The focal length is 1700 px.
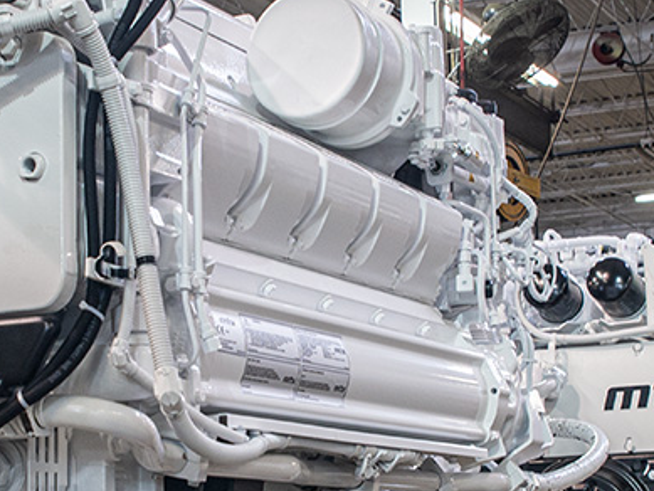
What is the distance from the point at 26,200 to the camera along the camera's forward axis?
318 cm

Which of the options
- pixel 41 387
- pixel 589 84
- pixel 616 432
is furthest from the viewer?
pixel 589 84

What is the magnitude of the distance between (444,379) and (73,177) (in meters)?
1.95

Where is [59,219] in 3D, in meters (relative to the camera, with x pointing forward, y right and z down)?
(3.14, -0.50, -0.05)

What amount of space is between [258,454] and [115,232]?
2.00 feet

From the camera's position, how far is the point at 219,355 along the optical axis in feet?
11.8

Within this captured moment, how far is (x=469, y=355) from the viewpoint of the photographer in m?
5.12

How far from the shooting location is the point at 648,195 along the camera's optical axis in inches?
842

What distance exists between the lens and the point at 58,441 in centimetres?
335

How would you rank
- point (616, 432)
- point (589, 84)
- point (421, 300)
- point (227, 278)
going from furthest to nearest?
point (589, 84) → point (616, 432) → point (421, 300) → point (227, 278)

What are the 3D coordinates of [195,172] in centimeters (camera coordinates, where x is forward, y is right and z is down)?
(360, -28, -16)

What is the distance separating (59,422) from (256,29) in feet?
5.67

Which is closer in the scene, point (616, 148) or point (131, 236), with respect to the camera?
point (131, 236)

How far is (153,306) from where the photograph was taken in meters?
3.17

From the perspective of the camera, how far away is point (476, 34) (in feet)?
43.0

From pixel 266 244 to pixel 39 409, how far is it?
44.2 inches

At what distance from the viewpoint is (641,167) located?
23576mm

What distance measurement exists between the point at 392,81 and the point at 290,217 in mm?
655

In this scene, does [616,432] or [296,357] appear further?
[616,432]

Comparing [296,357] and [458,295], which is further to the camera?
[458,295]

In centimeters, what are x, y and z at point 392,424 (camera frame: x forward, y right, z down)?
(448, 17, 47)

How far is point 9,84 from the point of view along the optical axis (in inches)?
127

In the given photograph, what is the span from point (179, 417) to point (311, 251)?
1191mm
